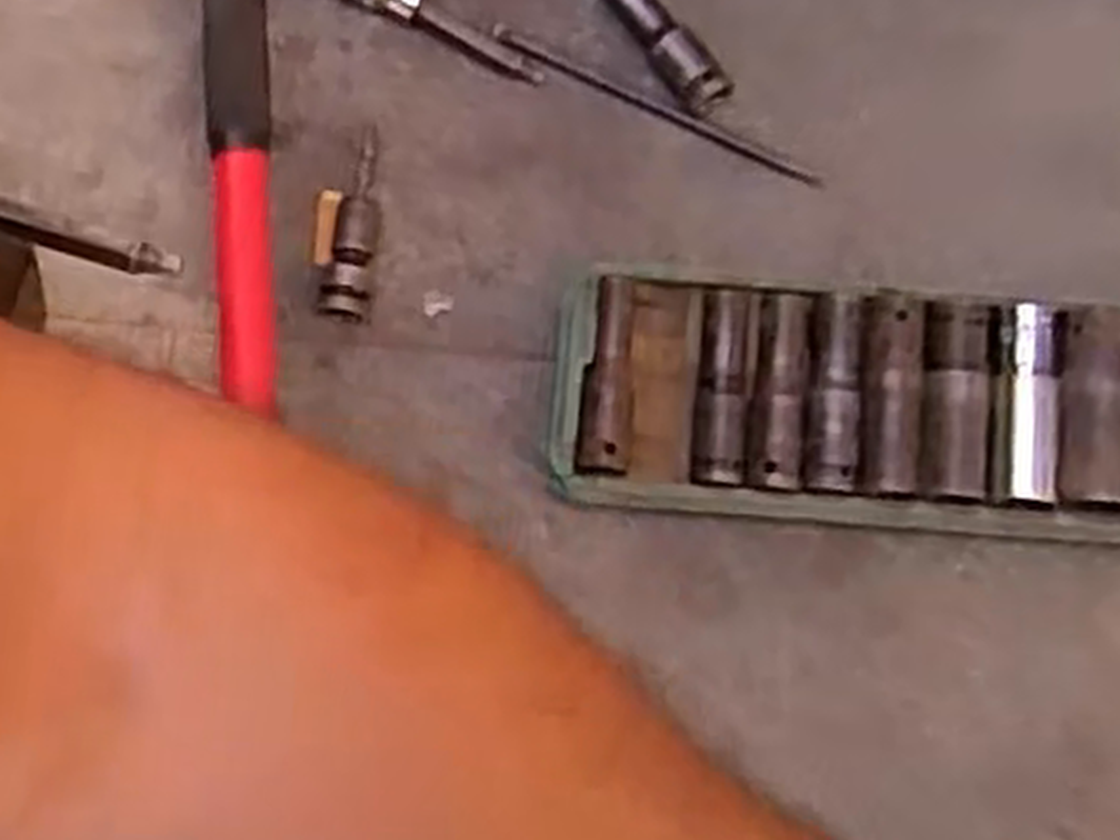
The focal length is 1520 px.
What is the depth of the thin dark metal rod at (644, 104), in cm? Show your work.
Edge pixels: (492, 30), (822, 182)
Real span ≈ 15.5 cm
Span in the image = √((822 − 492)² + (182 − 30)²) = 363 px
Depth = focal length × real span ÷ span in the image = 1520 × 15.5 ÷ 363 = 64.9 cm
